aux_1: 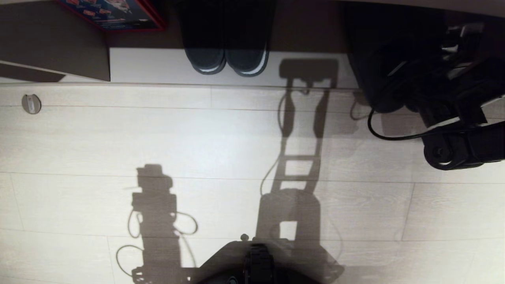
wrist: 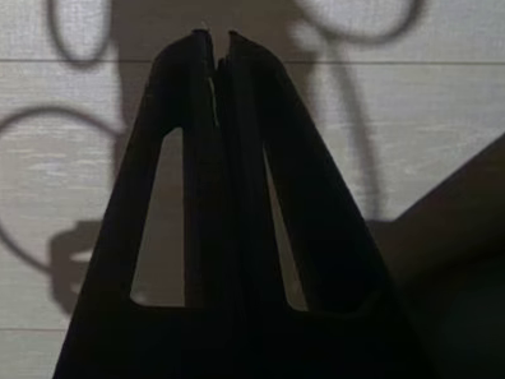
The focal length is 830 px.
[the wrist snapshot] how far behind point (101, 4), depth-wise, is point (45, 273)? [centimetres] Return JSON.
{"value_cm": 7.9}
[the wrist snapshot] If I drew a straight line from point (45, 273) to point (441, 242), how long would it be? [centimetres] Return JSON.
{"value_cm": 25.1}
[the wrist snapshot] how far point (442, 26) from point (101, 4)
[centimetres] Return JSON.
{"value_cm": 19.3}
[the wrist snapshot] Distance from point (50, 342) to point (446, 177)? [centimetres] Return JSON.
{"value_cm": 27.8}
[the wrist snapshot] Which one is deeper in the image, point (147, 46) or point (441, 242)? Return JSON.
{"value": "point (441, 242)"}
